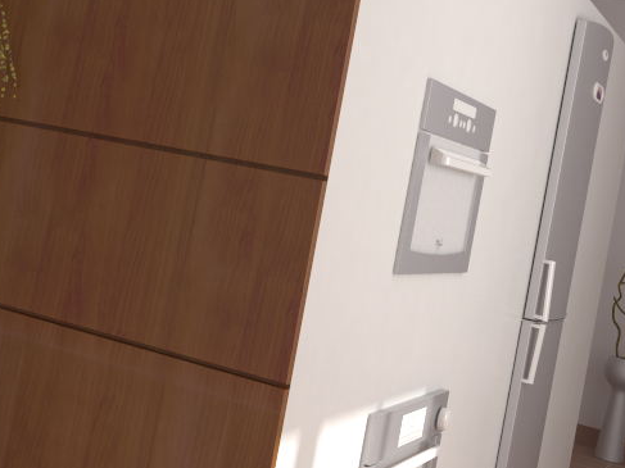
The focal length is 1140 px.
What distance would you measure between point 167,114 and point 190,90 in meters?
0.07

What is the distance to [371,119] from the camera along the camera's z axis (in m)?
2.33

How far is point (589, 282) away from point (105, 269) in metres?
3.34

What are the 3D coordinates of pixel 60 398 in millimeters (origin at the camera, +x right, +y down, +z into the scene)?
(-524, 342, 2368)

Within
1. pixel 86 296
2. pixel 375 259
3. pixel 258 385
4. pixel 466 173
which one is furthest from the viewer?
pixel 466 173

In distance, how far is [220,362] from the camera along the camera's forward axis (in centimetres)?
223

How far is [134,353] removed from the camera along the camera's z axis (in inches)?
90.8

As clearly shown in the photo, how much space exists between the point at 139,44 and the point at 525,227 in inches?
74.0

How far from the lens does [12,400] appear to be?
2414 millimetres

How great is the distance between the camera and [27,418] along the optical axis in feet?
7.87

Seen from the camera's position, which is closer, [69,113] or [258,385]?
[258,385]

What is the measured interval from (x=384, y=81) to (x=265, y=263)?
0.47 m

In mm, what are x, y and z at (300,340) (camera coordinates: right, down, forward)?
(-24, 202, 2202)

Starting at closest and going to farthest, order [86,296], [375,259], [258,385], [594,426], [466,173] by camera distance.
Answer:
[258,385] → [86,296] → [375,259] → [466,173] → [594,426]

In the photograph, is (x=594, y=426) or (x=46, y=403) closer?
(x=46, y=403)

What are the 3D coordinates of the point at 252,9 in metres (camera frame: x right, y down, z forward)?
(-0.12, -0.44, 2.22)

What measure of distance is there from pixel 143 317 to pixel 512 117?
5.04 ft

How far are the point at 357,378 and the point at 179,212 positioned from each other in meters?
0.58

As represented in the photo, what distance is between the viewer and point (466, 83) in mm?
2909

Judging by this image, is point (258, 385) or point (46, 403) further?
point (46, 403)

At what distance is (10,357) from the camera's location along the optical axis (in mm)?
2419

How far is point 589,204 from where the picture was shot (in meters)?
4.88

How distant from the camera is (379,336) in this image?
8.64 ft
